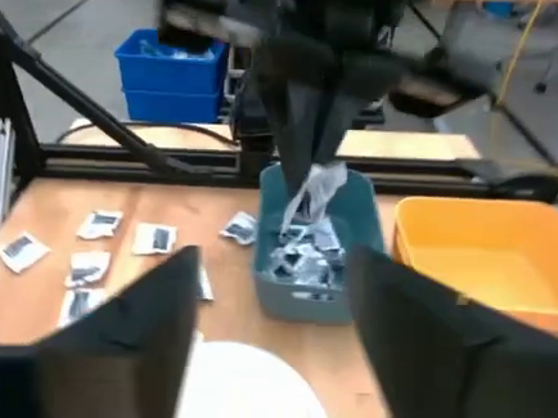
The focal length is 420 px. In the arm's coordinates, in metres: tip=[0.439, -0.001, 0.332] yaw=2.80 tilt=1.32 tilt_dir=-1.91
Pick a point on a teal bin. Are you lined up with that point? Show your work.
Teal bin: at (293, 302)
Where the gripper would land if lowered vertically: below the image
Offset right in the image: about 0.054 m
Offset up in the image: about 0.216 m
Image right, in the arm's axes = (cos(yaw), sin(yaw)) = (cos(2.80), sin(2.80)) = (-0.942, 0.335)
Image up, in the arm's axes = (-sin(yaw), cos(yaw)) = (-0.335, -0.942)
Move = offset right * image right + offset up * image up = 0.054 * (-0.942, 0.335) + 0.216 * (-0.335, -0.942) = (-0.123, -0.185) m
New position = tip + move = (0.439, -0.001) + (-0.123, -0.185) = (0.316, -0.186) m
Distance to move = sqrt((-0.123)^2 + (-0.185)^2) = 0.222 m
Lined up (within 0.02 m)? 0.222 >= 0.02, so no
